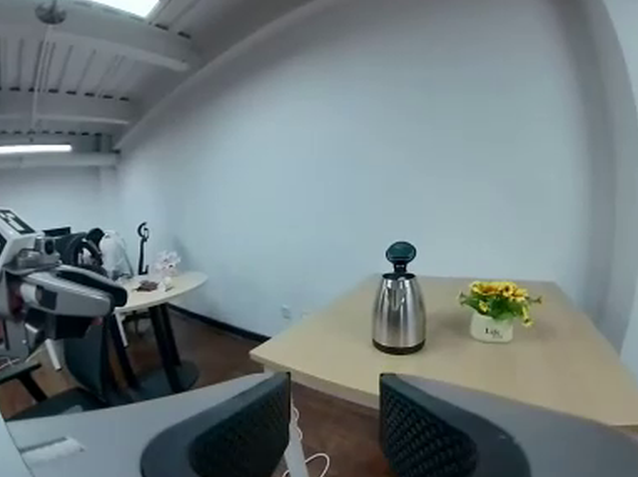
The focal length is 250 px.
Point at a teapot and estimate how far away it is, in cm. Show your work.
Position in the image: (398, 309)
Endpoints: (374, 297), (421, 297)
Span in pixels = 421 - 374 = 47 px
Actual span ≈ 12.4 cm
Distance = focal length × actual span / span in pixels = 250 × 12.4 / 47 = 66.0 cm
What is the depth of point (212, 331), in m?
2.56
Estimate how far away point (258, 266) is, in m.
2.08
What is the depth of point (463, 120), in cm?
113.2
